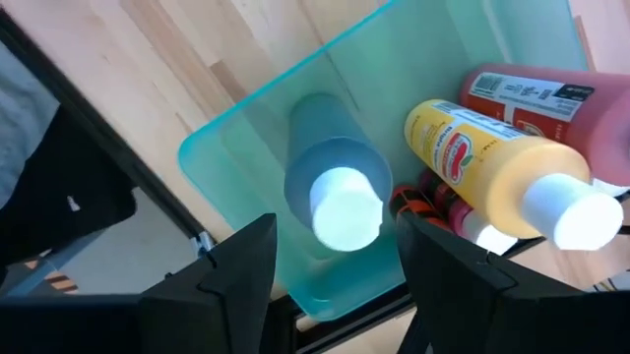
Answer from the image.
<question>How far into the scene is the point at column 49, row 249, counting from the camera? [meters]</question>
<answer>It's 0.592 meters away.</answer>
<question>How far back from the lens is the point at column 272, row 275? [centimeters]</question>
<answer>Depth: 9.5 centimeters.</answer>
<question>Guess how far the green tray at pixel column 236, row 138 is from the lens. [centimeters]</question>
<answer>Looks like 27.2 centimeters.</answer>
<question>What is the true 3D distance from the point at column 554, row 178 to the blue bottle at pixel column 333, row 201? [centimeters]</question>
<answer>I'd say 9.7 centimeters.</answer>
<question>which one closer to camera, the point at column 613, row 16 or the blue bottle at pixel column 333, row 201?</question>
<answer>I'd say the blue bottle at pixel column 333, row 201.</answer>
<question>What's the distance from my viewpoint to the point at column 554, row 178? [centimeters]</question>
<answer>I'd estimate 13.5 centimeters.</answer>
